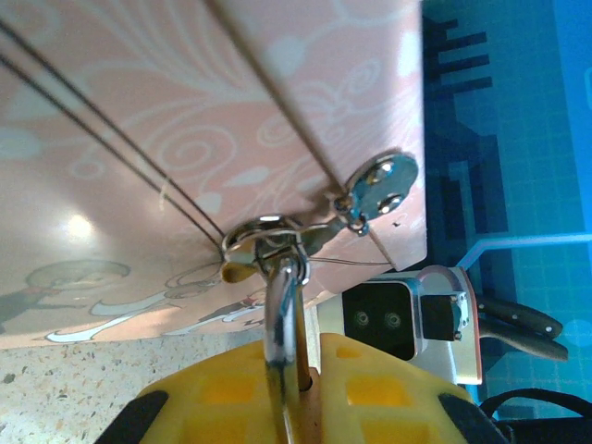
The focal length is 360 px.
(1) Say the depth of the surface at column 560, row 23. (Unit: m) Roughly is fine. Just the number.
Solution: 0.62
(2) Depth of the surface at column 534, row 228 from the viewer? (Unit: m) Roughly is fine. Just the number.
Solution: 0.61
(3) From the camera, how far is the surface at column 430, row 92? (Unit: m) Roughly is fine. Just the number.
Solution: 0.68
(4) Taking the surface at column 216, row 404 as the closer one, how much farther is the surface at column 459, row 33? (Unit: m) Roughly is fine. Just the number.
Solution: 0.61
